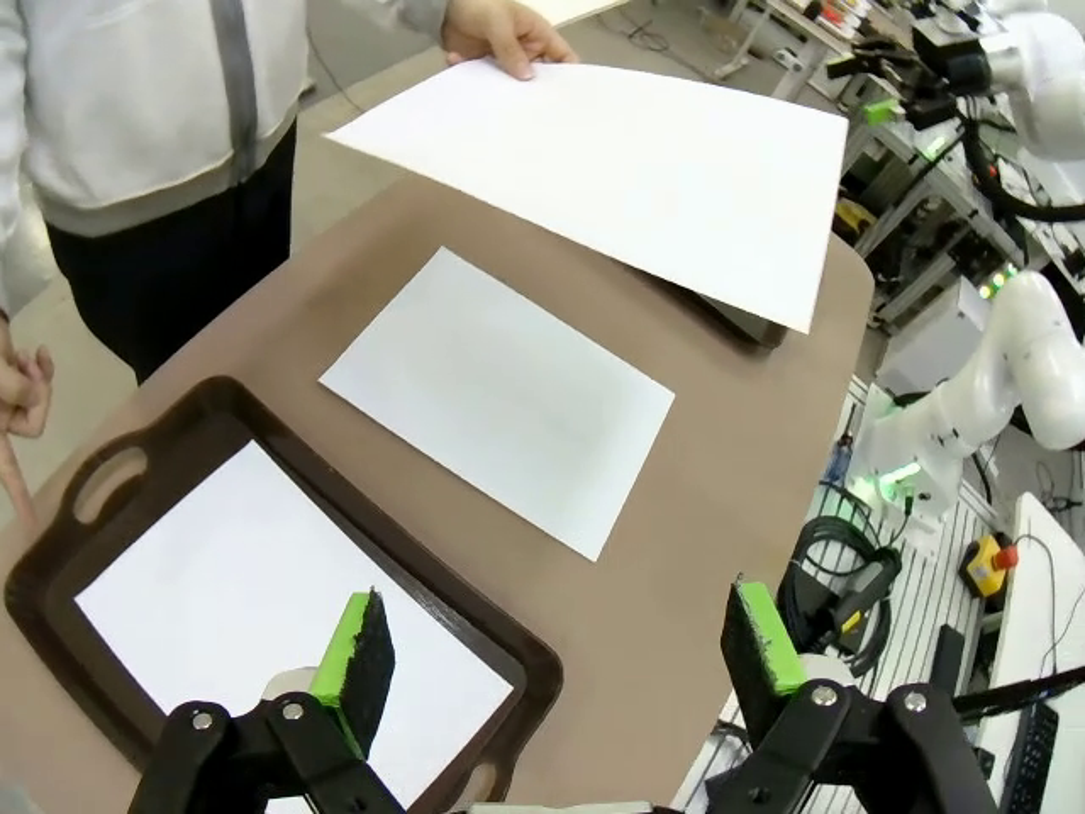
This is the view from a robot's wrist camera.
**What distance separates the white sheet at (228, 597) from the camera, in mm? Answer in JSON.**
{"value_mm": 420}

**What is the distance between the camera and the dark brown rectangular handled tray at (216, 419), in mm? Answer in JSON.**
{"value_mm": 475}

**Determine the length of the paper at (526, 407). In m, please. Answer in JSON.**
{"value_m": 0.299}

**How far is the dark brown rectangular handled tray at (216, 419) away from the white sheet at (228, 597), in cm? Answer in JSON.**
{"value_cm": 15.5}

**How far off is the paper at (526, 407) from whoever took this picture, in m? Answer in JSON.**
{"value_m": 0.585}

